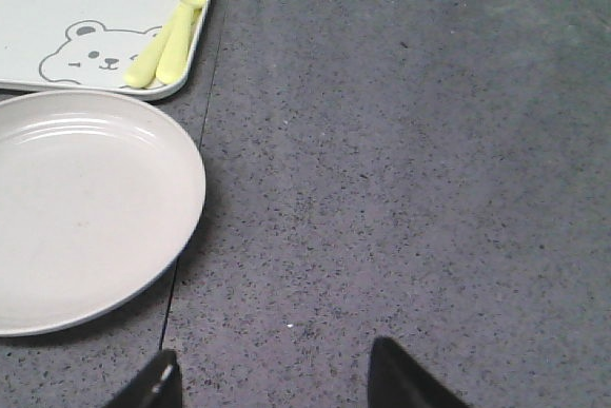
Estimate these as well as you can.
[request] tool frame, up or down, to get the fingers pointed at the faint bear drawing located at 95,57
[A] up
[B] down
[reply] A
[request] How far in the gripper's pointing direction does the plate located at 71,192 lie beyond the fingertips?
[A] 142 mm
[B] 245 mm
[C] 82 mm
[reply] B
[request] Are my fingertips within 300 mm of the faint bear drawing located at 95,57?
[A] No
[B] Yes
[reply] A
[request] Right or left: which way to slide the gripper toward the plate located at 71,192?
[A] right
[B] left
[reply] B
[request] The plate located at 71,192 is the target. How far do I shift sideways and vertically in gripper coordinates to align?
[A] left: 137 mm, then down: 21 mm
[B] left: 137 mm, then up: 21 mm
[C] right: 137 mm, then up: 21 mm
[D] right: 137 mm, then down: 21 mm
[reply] A
